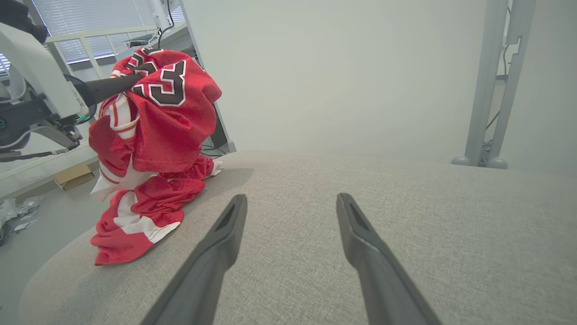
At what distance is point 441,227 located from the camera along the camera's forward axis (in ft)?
0.670

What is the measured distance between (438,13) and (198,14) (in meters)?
0.820

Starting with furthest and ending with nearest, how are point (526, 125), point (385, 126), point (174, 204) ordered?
point (385, 126) > point (526, 125) > point (174, 204)

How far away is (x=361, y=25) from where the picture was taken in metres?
0.545

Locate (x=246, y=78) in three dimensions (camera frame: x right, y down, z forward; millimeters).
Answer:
(-162, -397, 861)

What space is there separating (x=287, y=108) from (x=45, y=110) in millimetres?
695

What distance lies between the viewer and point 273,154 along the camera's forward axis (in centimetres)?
49.2

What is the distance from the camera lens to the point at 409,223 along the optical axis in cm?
21.6

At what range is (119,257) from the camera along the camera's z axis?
27.3 centimetres

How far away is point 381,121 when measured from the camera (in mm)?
634

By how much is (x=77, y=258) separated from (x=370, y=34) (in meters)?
0.730

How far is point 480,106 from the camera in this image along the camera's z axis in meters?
0.485

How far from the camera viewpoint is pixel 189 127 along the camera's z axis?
30.3cm

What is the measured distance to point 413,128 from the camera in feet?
1.940

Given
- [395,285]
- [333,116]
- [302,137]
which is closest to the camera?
[395,285]

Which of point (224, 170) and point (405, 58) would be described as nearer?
point (224, 170)

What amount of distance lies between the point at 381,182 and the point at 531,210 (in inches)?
5.71

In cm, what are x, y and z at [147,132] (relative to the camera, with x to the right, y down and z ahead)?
(-17.3, -6.0, 27.3)

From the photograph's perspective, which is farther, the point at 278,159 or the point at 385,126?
the point at 385,126

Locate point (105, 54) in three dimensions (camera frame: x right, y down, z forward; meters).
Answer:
(-1.749, -1.212, 2.069)

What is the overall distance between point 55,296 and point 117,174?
163mm

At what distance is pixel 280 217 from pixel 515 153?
1.917 ft

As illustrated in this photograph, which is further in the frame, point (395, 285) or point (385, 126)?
point (385, 126)
